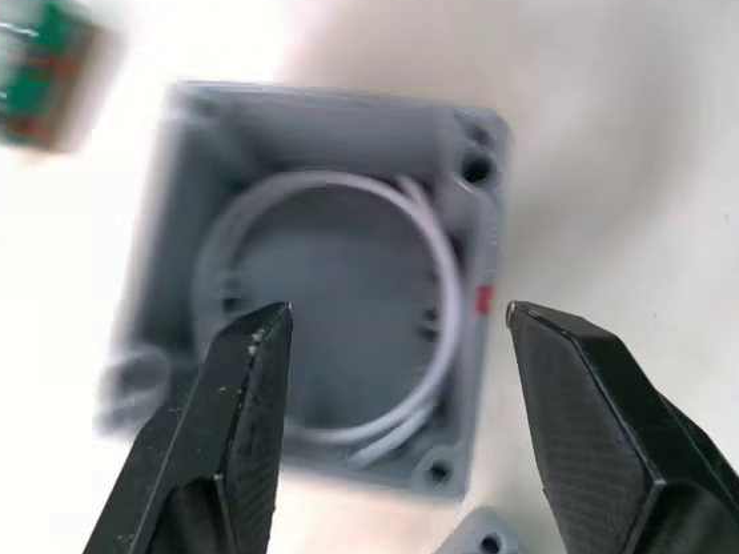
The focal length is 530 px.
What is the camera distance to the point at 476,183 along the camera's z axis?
118mm

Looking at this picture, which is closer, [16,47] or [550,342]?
[550,342]

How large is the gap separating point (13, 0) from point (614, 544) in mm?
215

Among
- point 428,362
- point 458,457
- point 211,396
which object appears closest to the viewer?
point 211,396

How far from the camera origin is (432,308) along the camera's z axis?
14.3 cm

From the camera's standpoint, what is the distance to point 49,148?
173 mm

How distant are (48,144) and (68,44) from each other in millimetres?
35

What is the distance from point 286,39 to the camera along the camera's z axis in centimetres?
17.5

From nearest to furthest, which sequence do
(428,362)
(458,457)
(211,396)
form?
(211,396) < (458,457) < (428,362)

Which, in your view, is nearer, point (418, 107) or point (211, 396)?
point (211, 396)

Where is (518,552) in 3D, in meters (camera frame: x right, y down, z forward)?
(0.036, 0.067, 0.128)

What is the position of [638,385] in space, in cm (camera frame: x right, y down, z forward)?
(3.4, 1.4, 6.8)

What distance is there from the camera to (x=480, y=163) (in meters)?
0.117

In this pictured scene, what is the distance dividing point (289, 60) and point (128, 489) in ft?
0.495

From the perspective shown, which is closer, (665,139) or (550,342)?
(550,342)

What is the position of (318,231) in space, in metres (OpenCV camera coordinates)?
(-0.015, -0.013, 0.150)

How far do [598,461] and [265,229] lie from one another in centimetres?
10.9

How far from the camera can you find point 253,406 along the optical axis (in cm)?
6.8

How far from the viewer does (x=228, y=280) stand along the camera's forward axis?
0.146 m

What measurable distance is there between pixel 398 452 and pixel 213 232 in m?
0.077

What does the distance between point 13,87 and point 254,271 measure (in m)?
0.105

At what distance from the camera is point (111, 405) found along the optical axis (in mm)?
112

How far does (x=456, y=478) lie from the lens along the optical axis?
0.110m
